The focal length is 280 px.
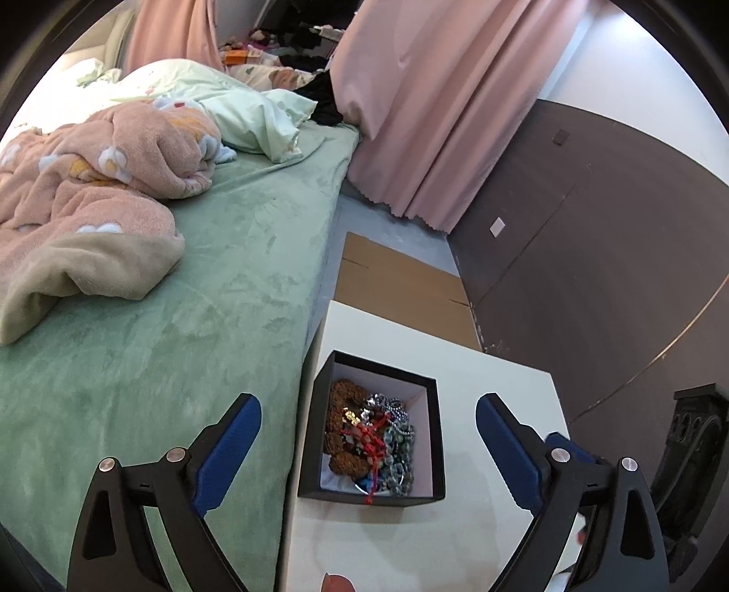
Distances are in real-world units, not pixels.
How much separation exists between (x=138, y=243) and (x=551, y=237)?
1.208 m

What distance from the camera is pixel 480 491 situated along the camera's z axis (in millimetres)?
249

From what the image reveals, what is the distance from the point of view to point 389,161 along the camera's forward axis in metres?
1.363

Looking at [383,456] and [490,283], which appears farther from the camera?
[490,283]

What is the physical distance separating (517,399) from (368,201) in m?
1.561

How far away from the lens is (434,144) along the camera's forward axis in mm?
1230

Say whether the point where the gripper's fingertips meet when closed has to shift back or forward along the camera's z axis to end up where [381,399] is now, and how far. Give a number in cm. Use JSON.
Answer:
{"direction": "forward", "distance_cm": 11.7}

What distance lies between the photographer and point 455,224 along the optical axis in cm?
163.9

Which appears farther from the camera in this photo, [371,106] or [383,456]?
[371,106]

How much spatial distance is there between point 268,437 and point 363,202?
5.322ft

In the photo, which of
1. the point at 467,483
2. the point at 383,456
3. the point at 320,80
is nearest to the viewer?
the point at 383,456

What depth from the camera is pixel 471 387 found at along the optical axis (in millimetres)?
349

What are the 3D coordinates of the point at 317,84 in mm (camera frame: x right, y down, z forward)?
(-243, -1146, 1015)

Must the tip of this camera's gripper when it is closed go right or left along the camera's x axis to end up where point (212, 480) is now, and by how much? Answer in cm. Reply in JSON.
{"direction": "left", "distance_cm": 4.5}

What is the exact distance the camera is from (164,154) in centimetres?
23.6

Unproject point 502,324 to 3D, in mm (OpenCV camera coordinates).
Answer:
(564, 32, 1068)

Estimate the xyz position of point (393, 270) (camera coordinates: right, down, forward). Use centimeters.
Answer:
(12.2, -20.8, 125.7)

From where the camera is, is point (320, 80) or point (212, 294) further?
point (320, 80)

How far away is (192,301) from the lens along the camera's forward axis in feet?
0.842

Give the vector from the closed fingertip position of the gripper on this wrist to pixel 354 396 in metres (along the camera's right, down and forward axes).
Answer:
(-0.010, 0.036, 0.112)

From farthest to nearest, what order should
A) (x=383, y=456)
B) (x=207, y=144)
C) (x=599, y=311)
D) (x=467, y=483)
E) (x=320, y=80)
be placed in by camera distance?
(x=320, y=80), (x=599, y=311), (x=207, y=144), (x=467, y=483), (x=383, y=456)

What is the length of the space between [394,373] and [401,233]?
141.1 cm

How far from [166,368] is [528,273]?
3.857ft

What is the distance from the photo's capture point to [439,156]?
1.303 metres

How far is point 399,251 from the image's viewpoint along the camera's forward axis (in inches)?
55.11

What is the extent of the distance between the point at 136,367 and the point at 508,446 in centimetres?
27.4

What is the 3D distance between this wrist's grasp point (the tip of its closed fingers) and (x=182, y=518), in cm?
10.0
